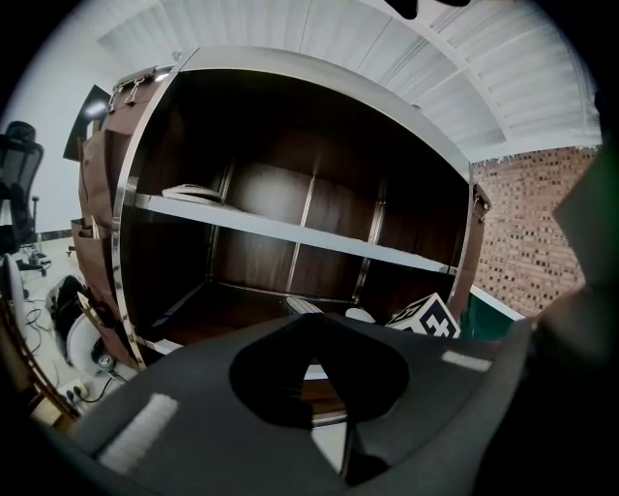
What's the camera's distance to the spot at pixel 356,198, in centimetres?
65.0
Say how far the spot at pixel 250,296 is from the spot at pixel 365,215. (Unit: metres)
0.626
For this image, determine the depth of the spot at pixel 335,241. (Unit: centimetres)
22.5
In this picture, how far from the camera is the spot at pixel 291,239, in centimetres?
21.3
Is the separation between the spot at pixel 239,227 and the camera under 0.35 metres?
Yes.
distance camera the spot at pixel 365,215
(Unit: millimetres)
673
